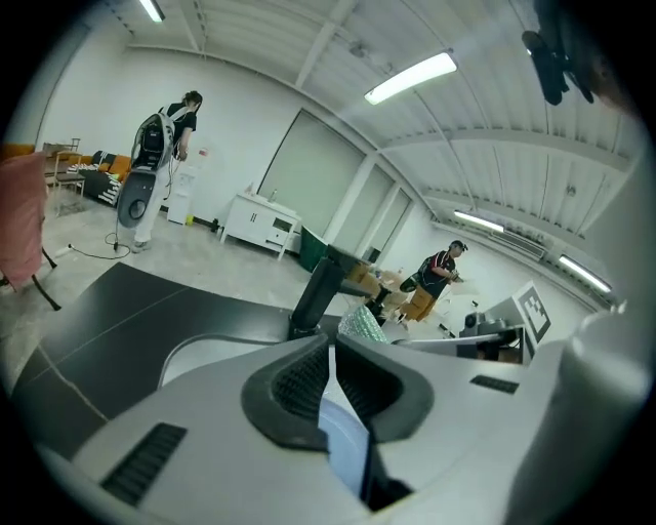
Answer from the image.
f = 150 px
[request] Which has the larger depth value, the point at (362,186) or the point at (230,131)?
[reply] the point at (362,186)
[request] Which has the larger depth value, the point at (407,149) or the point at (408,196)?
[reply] the point at (408,196)
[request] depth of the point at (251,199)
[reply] around 6.3ft
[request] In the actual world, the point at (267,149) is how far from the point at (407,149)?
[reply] around 8.1ft
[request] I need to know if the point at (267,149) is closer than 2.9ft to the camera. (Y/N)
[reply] N
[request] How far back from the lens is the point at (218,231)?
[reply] around 6.6ft
